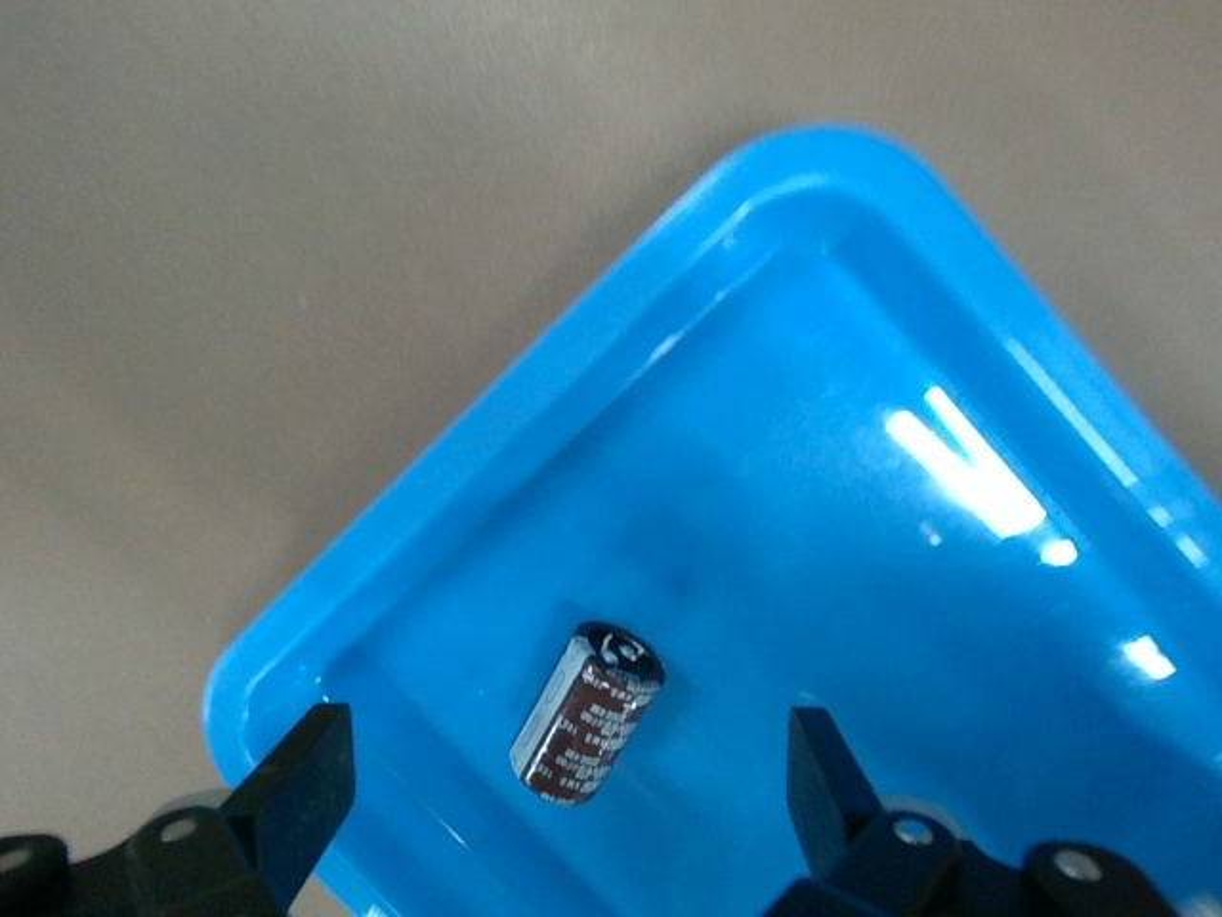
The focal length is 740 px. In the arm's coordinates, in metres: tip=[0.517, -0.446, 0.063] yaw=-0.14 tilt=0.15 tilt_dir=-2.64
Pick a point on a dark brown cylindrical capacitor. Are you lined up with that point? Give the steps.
Dark brown cylindrical capacitor: pixel (608, 677)
Spot straight below the gripper: (598, 663)
Error right in the picture ≈ 0.003 m
Error up in the picture ≈ -0.004 m
Picture right, in the arm's axes = (cos(yaw), sin(yaw)) = (cos(-0.14), sin(-0.14)) = (0.990, -0.140)
Picture up, in the arm's axes = (-sin(yaw), cos(yaw)) = (0.140, 0.990)
Move = error right · picture right + error up · picture up = 0.003 · (0.990, -0.140) + (-0.004) · (0.140, 0.990) = (0.002, -0.004) m
Target = tip + move = (0.517, -0.446) + (0.002, -0.004) = (0.519, -0.450) m
Length of the move = √(0.002² + (-0.004)²) = 0.004 m
Lined up (within 0.02 m)? 0.004 < 0.02, so yes
